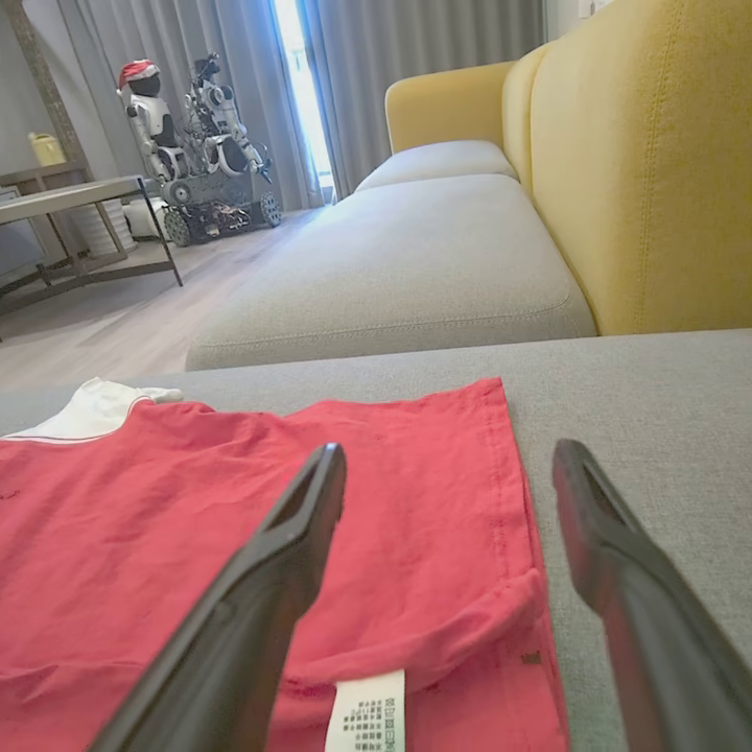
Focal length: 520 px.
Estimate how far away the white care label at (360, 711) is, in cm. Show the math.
Real size ≈ 2.5 cm
Edges: (332, 711), (403, 711)
Size in pixels = 403 − 332 = 71 px
Distance = focal length × real size / size in pixels = 520 × 2.5 / 71 = 18.3 cm
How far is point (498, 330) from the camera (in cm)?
65.1
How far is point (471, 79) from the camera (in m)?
2.52
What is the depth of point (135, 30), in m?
3.11
